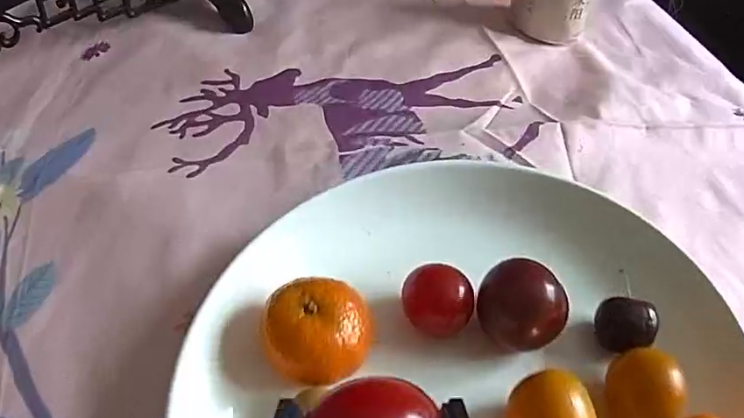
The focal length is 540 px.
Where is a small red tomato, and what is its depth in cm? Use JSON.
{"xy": [437, 299], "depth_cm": 22.0}
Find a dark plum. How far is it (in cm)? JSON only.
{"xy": [520, 303], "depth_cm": 21.1}
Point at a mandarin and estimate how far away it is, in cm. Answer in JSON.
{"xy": [316, 329], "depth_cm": 20.2}
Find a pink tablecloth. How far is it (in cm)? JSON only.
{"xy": [62, 246], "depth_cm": 26.3}
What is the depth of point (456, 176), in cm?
26.1
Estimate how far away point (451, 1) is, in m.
0.425
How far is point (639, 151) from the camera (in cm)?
31.7
